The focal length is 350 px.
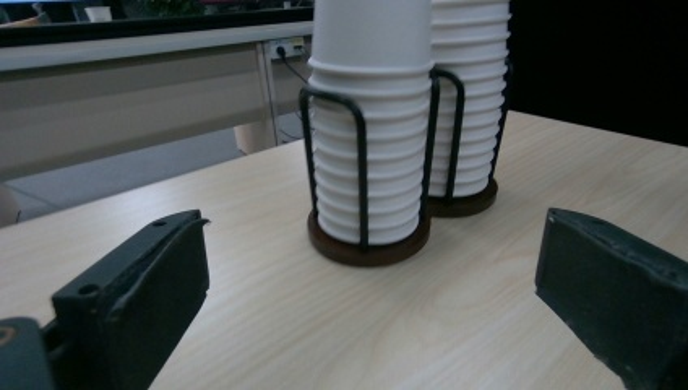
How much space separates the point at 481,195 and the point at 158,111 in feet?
4.832

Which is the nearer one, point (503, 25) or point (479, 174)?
point (503, 25)

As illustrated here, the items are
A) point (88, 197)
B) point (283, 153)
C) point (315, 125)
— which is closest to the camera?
point (315, 125)

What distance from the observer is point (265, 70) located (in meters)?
1.627

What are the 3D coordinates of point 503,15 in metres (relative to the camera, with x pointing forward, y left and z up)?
(0.266, -0.121, 0.137)

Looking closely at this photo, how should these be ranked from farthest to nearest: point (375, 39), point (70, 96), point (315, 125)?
1. point (70, 96)
2. point (315, 125)
3. point (375, 39)

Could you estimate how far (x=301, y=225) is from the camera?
33.0 centimetres

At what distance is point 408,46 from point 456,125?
3.76 inches

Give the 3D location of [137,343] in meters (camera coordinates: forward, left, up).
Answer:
(0.063, 0.037, -0.027)

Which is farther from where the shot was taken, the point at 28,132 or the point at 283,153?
the point at 28,132

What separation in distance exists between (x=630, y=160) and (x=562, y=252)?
437mm

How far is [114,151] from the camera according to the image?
1.416m

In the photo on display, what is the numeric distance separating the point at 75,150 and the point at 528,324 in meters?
1.620

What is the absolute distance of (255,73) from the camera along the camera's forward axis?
5.324 ft

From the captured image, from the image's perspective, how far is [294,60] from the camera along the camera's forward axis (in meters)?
1.670

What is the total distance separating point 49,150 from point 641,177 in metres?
1.688

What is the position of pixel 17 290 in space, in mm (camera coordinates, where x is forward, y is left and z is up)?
(268, 251, -73)

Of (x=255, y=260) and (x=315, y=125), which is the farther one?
(x=255, y=260)

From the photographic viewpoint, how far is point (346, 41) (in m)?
0.212

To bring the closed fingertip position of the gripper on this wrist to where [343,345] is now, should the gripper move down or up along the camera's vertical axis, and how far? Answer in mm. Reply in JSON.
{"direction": "down", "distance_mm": 84}

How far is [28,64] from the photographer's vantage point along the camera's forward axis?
3.691 feet

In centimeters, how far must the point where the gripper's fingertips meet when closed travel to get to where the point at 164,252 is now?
6.2

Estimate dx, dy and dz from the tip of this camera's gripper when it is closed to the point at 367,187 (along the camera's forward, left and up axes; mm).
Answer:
(131, -7, 13)

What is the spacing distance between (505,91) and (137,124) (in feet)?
4.919

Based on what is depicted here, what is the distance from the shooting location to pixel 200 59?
1462 mm

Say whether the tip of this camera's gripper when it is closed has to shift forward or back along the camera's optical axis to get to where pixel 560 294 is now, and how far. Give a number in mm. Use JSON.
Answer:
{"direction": "back", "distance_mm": 30}

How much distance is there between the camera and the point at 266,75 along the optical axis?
5.377ft
